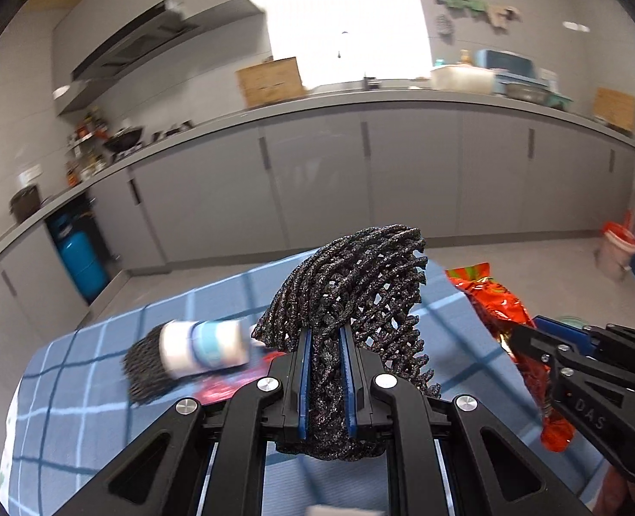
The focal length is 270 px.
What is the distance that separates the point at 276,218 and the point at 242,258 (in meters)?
0.330

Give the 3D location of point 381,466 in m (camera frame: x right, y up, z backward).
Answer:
(0.056, -0.182, -0.174)

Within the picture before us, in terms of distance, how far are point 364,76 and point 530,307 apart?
1.426 meters

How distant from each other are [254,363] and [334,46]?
171.3 cm

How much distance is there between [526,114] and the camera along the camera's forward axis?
81.4 cm

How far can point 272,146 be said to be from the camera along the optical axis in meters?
1.079

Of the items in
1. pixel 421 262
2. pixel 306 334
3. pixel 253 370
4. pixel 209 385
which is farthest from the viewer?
pixel 253 370

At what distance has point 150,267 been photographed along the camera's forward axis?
1.539 m

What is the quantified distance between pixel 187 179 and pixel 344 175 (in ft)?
2.561

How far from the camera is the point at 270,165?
1.127 meters

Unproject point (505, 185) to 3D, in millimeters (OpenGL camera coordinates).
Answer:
(922, 367, -1033)

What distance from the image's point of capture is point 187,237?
1.384 m

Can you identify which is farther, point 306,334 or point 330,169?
point 330,169

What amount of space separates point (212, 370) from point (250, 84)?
1.506 metres

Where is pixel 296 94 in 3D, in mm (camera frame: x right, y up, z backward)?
(-124, 930, -1303)

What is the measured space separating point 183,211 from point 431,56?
173.6 centimetres

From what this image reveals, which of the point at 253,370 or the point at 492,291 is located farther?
the point at 253,370

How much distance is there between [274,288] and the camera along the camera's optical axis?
409mm

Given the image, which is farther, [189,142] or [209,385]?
[189,142]

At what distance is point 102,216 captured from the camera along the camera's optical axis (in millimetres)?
1344

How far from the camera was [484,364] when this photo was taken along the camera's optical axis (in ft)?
0.766

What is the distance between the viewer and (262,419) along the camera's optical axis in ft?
0.210

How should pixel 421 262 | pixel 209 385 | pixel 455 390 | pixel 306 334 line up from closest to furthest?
pixel 306 334 < pixel 421 262 < pixel 455 390 < pixel 209 385
